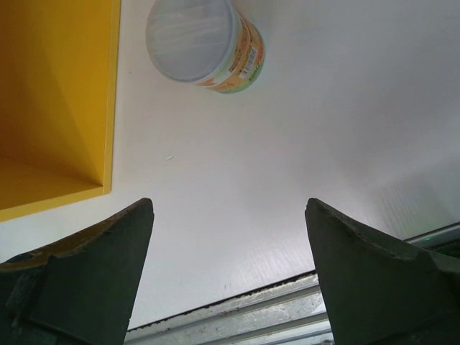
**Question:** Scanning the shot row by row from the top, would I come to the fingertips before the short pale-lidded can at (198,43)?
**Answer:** no

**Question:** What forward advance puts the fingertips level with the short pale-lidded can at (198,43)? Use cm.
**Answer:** approx. 12.1 cm

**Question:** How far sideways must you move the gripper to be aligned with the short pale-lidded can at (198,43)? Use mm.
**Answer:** 22 mm to the left

